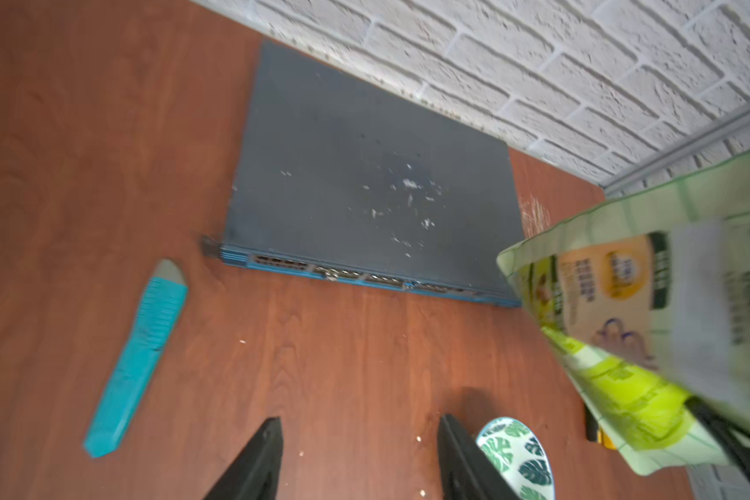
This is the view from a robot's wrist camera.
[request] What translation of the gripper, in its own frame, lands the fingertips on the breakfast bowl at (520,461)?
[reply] right by 19.2 cm, down by 27.5 cm, forward by 14.9 cm
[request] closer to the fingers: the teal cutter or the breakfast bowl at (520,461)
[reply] the teal cutter
